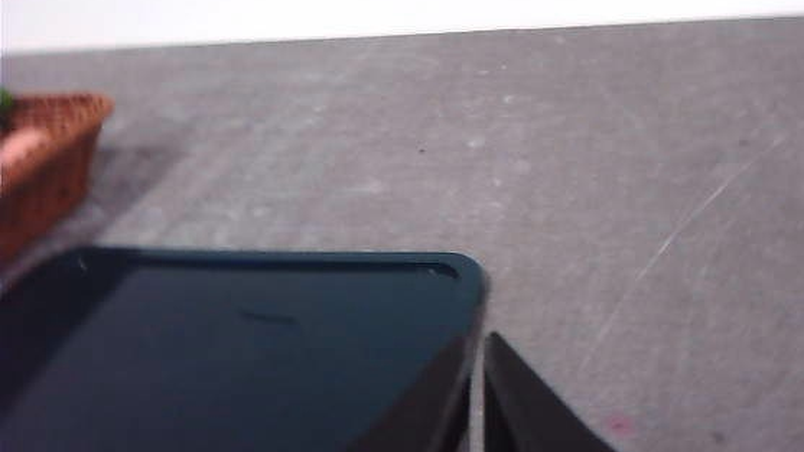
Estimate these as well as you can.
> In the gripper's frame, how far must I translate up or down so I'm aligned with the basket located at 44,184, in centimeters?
It's 6.9 centimeters down in the gripper's frame.
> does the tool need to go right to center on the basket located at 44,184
no
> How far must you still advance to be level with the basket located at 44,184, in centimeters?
The basket located at 44,184: 28.0 centimeters.
